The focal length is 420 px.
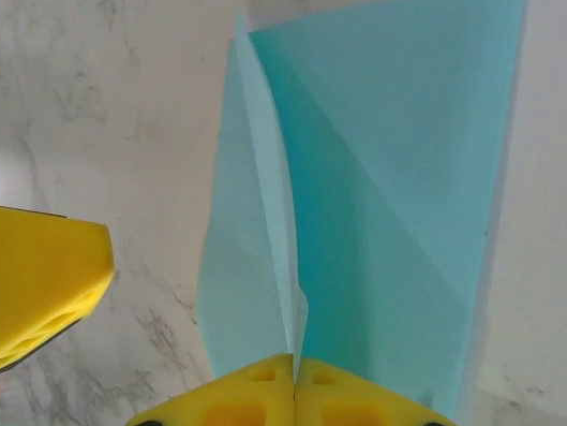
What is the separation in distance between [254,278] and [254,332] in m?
0.017

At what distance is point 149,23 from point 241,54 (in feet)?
0.229

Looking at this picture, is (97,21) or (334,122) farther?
(97,21)

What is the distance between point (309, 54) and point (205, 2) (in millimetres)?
61

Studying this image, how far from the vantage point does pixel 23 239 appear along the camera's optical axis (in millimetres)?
118

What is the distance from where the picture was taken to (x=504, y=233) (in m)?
0.087

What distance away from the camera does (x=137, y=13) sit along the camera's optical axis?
0.645 ft

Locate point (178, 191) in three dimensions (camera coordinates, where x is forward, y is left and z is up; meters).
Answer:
(0.169, 0.042, 0.008)

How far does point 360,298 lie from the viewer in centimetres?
11.0

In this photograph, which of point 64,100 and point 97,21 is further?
point 64,100

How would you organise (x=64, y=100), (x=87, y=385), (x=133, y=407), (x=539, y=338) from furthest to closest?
(x=64, y=100) → (x=87, y=385) → (x=133, y=407) → (x=539, y=338)

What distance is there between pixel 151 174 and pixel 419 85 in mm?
122

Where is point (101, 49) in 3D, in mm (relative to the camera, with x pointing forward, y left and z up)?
(221, 95, 85)

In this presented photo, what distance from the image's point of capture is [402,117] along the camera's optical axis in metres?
0.104

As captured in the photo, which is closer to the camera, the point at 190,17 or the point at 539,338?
the point at 539,338

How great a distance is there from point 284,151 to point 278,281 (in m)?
0.040

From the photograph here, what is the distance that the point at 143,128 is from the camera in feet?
0.621

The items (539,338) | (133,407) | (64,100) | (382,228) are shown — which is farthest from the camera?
(64,100)

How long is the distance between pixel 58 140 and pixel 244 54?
6.62 inches

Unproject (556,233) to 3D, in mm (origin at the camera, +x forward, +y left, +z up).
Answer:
(80, -53, -4)

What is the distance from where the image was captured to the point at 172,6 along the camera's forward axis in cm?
17.6

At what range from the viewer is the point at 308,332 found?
12.2cm

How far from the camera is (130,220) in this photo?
0.637 feet
